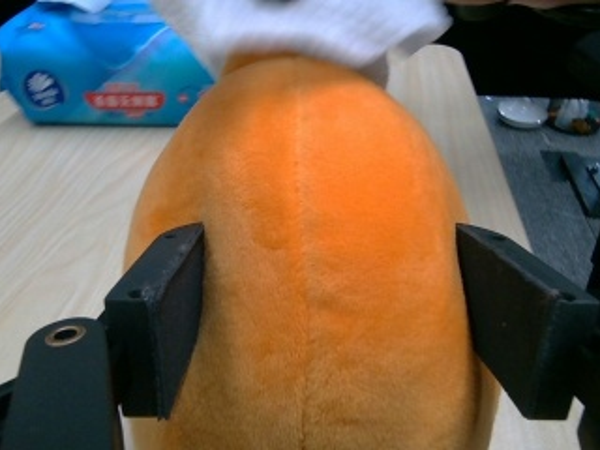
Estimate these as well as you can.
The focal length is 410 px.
[request] Where in the image can you see the plush toy?
[reply] x=308, y=246
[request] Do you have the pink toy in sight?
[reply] no
[request] Tell me how far into the scene point x=381, y=360 sits, measured from the camera. Measure in metres.
[reply] 0.075 m
